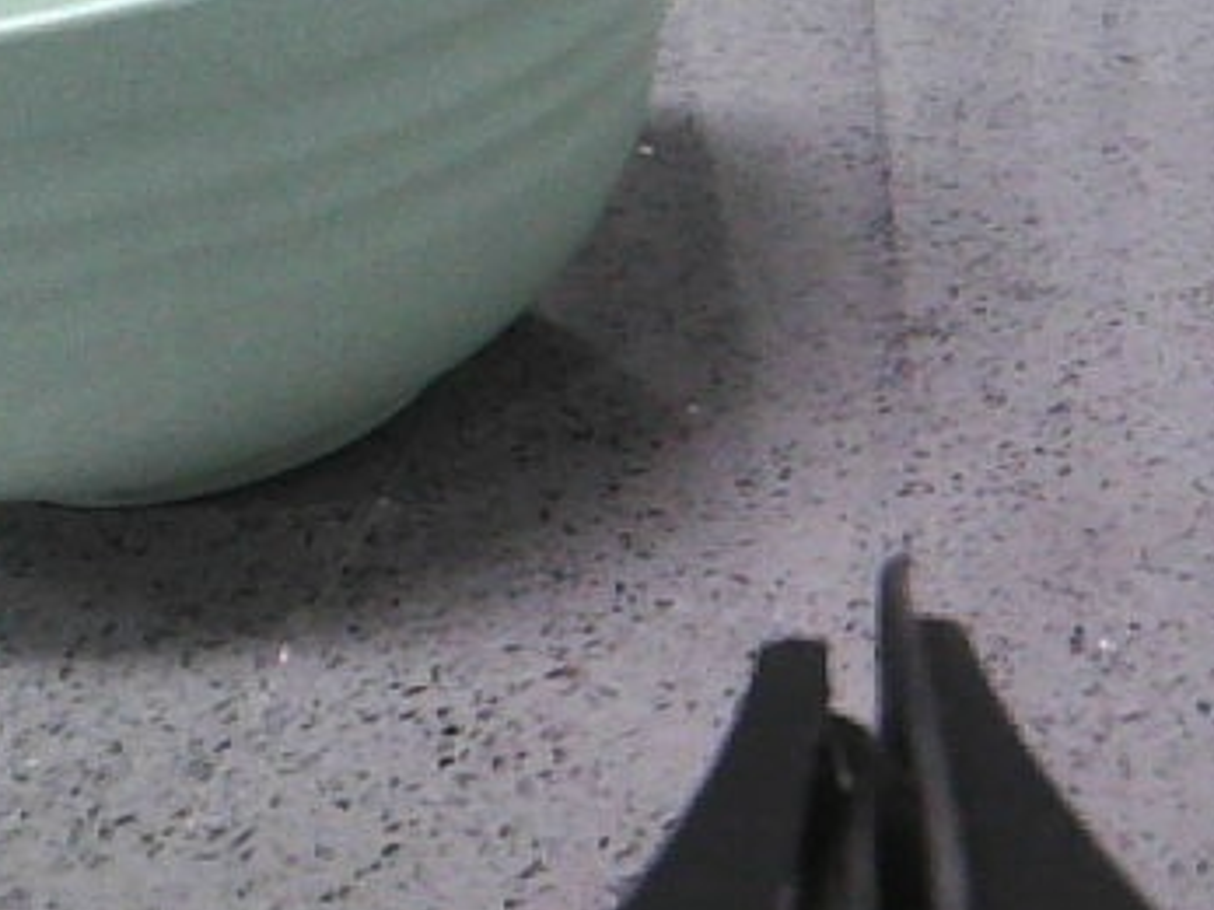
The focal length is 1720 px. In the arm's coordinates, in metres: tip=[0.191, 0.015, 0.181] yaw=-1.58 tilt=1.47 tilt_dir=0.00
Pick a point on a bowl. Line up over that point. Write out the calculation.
Bowl: pixel (148, 89)
Going straight down, the gripper lands: below the image
Error right in the image ≈ -0.081 m
Error up in the image ≈ 0.099 m
Image right, in the arm's axes = (cos(yaw), sin(yaw)) = (cos(-1.58), sin(-1.58)) = (-0.009, -1.000)
Image up, in the arm's axes = (-sin(yaw), cos(yaw)) = (1.000, -0.009)
Move = error right · image right + error up · image up = -0.081 · (-0.009, -1.000) + 0.099 · (1.000, -0.009) = (0.100, 0.080) m
Goal = tip + move = (0.191, 0.015) + (0.100, 0.080) = (0.291, 0.095) m
Distance to move = √(0.100² + 0.080²) = 0.128 m
Lined up before the move (within 0.02 m)? 0.128 ≥ 0.02, so no
